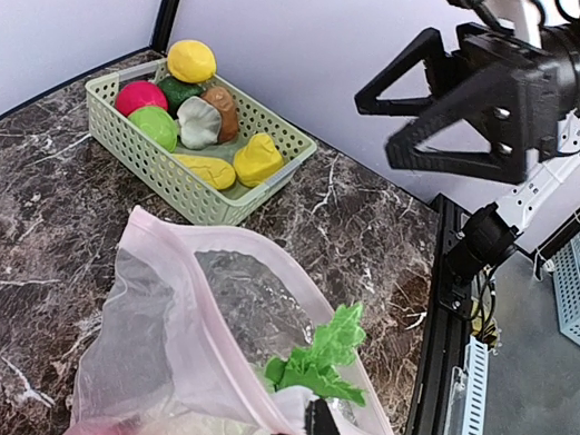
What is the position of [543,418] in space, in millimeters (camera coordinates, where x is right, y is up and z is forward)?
(410, -329, 465)

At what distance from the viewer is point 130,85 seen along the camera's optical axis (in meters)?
0.52

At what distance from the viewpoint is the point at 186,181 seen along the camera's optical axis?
443mm

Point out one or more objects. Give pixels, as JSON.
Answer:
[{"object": "pink-white zipper strip", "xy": [223, 344]}]

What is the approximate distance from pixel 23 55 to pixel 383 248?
65.9cm

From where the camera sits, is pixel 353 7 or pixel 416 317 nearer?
pixel 416 317

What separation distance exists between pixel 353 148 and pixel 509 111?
0.65 meters

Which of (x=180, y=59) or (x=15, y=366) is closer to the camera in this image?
(x=15, y=366)

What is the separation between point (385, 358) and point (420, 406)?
3.08 inches

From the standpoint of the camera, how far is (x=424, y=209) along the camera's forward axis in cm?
71.9

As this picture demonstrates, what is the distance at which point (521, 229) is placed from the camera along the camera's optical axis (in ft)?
1.60

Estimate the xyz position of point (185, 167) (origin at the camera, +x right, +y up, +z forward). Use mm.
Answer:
(-122, 58, 432)

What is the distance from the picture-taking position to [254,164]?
0.53 metres

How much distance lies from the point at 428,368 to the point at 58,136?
61.7cm

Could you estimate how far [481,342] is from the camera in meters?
0.53

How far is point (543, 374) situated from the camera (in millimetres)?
532

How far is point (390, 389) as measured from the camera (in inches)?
16.64

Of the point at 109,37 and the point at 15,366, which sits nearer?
the point at 15,366
